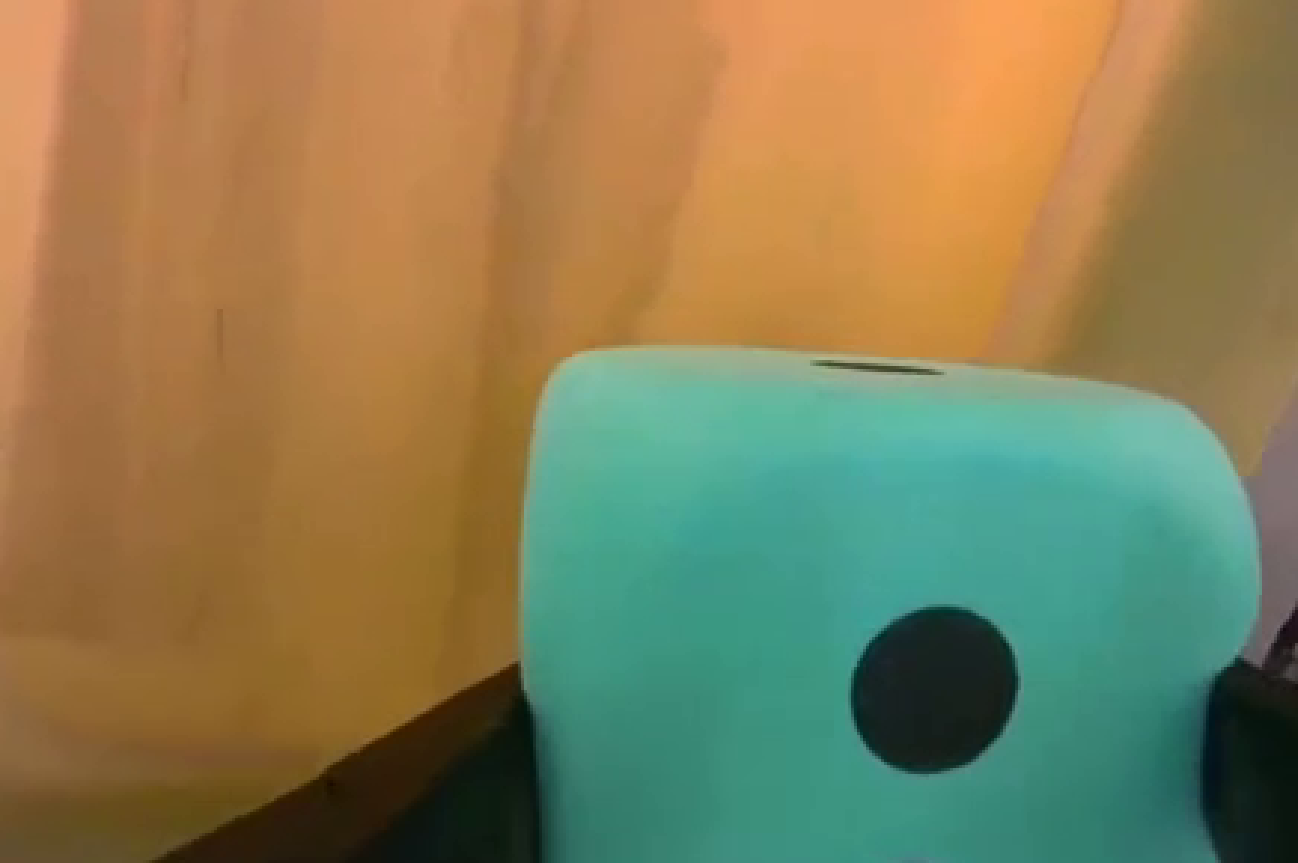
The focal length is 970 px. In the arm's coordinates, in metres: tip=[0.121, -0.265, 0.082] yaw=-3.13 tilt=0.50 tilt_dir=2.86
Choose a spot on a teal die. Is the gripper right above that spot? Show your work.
Teal die: at (873, 691)
Spot straight below the gripper: (883, 688)
Offset right in the picture ≈ -0.010 m
Offset up in the picture ≈ 0.012 m
Picture right, in the arm's axes = (cos(yaw), sin(yaw)) = (cos(-3.13), sin(-3.13)) = (-1.000, -0.012)
Picture up, in the arm's axes = (-sin(yaw), cos(yaw)) = (0.012, -1.000)
Move = offset right × picture right + offset up × picture up = -0.010 × (-1.000, -0.012) + 0.012 × (0.012, -1.000) = (0.010, -0.012) m
Target = tip + move = (0.121, -0.265) + (0.010, -0.012) = (0.131, -0.277) m
Distance to move = √(0.010² + (-0.012)²) = 0.016 m
Lined up (within 0.02 m)? 0.016 < 0.02, so yes
